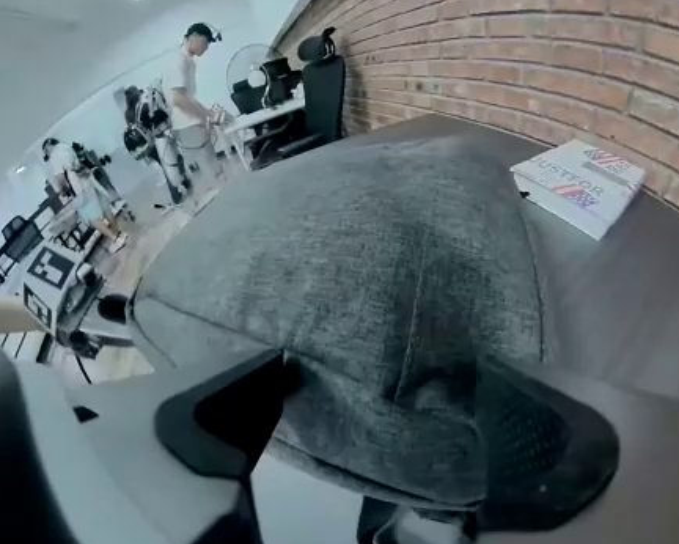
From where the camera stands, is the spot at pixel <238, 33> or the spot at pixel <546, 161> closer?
The spot at pixel <546, 161>
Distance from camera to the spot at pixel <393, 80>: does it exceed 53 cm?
Yes
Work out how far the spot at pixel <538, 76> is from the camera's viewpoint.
29.2 cm
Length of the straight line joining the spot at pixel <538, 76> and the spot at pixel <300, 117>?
184.8 cm
